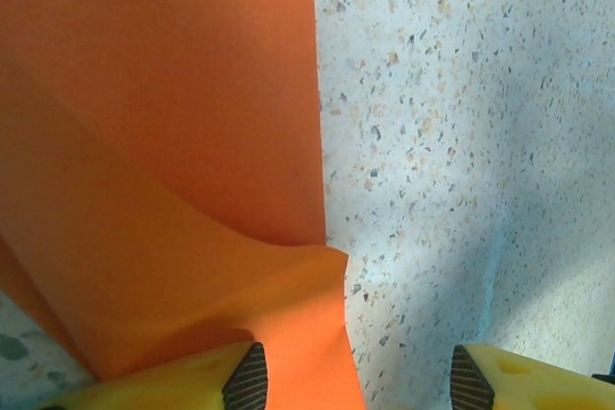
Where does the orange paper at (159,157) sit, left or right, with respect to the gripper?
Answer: Left.
